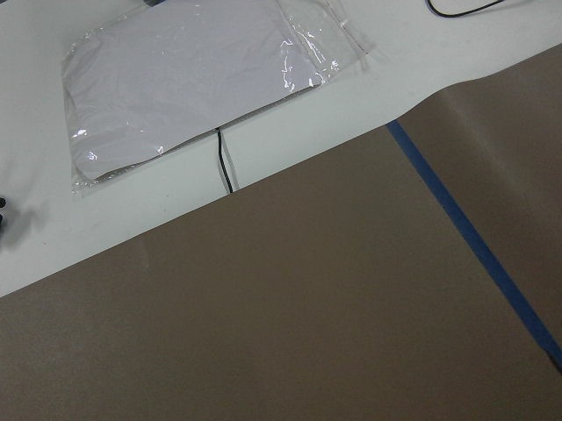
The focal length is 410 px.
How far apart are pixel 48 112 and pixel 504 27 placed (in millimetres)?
634

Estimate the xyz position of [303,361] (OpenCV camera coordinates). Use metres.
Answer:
(0.015, 0.101, 0.275)

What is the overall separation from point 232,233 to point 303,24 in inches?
14.90

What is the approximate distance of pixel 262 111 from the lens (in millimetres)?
518

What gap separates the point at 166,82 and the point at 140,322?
377 millimetres

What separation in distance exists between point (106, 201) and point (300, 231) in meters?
0.299

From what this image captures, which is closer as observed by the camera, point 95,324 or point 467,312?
point 467,312

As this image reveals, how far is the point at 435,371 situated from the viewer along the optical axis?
0.255m

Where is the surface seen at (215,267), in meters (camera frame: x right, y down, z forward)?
(-0.052, 0.043, 0.321)

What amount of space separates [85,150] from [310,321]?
0.421 m

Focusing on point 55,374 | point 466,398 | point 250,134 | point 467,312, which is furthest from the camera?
point 250,134

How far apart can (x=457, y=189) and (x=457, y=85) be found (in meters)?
0.097

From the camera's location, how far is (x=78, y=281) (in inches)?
13.49

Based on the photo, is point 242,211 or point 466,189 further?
point 242,211

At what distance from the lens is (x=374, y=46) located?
1.737 feet

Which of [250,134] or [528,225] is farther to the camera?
[250,134]

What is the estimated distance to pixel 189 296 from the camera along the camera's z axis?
1.033ft

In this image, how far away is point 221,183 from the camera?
48.1cm

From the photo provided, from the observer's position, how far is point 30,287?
35.1cm

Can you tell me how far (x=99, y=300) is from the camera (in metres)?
0.330

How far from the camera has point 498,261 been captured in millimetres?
276

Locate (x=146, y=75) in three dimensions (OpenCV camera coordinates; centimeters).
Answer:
(-19.5, -19.8, 59.0)

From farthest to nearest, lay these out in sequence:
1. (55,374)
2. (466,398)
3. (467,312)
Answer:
1. (55,374)
2. (467,312)
3. (466,398)
